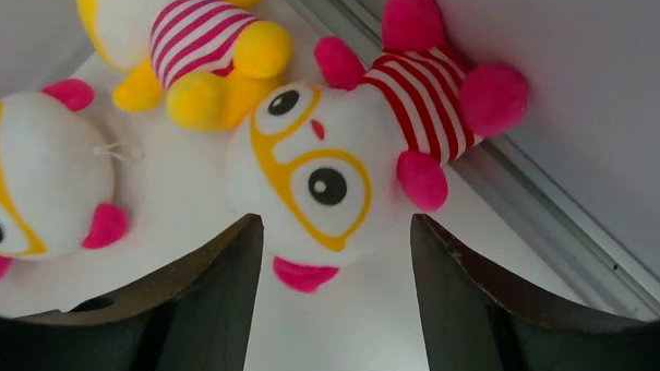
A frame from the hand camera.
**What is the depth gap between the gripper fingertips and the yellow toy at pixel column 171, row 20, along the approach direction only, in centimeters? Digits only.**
17

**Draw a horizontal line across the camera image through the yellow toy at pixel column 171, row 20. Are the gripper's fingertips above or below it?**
below

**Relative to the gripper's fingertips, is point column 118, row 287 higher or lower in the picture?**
lower

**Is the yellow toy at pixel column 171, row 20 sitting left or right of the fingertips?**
left

